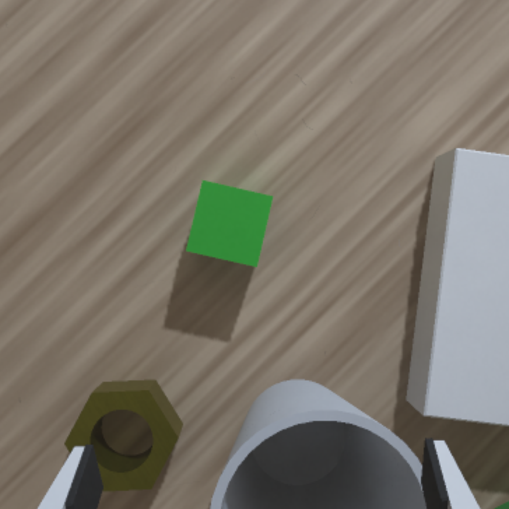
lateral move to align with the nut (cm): left: 6.1
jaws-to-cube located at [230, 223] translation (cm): left: 1.5, then up: 0.2, then forward: 11.3
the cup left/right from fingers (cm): right: 2.1
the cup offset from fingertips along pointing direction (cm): 7.7
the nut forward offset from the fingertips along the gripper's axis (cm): 7.6
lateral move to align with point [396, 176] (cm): right: 5.5
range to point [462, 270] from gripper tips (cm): 13.3
